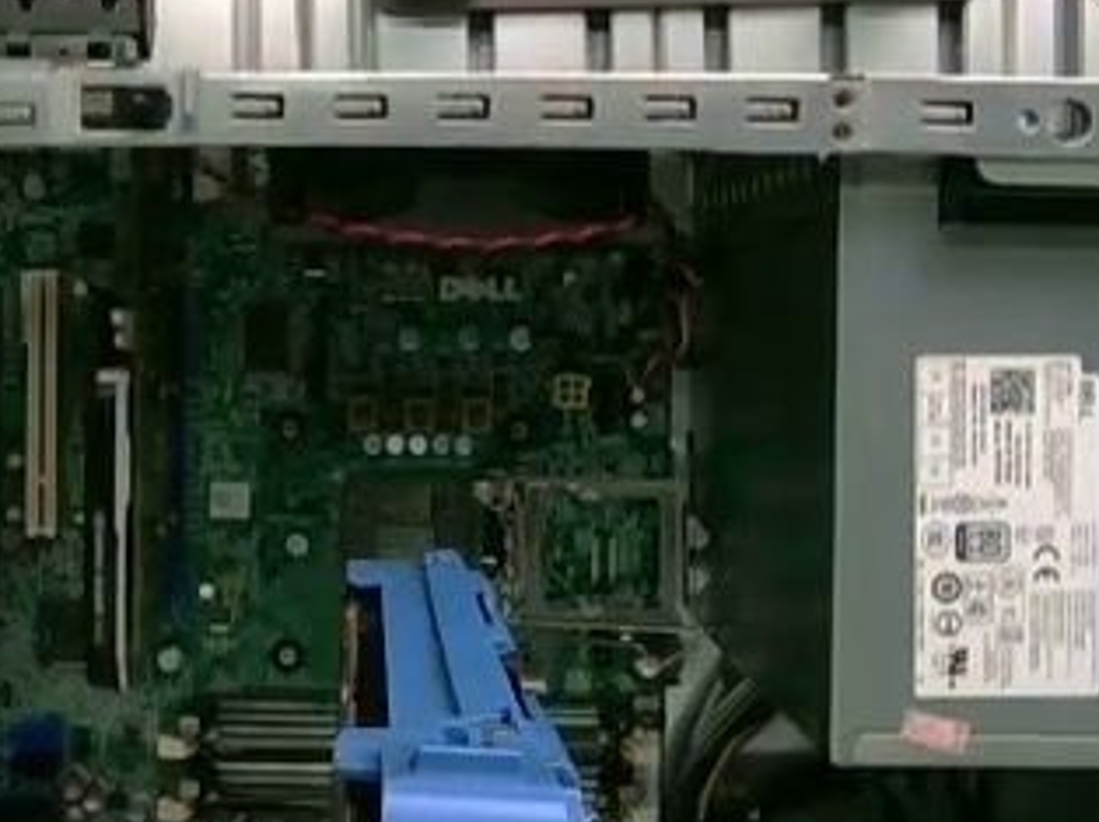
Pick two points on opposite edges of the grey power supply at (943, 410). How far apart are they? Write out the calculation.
True size ≈ 12.2 cm
Endpoints: (939, 758), (946, 219)
Apparent size = √((946 - 939)² + (758 - 219)²) = 539 px
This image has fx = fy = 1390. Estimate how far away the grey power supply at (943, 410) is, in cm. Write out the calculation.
Distance = focal length · true size / apparent size = 1390 · 12.2 / 539 = 31.5 cm
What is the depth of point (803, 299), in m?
0.337
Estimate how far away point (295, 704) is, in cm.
45.2
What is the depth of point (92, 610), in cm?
38.3
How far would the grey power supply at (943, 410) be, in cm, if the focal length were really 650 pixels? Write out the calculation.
Distance = focal length · true size / apparent size = 650 · 12.2 / 539 = 14.7 cm
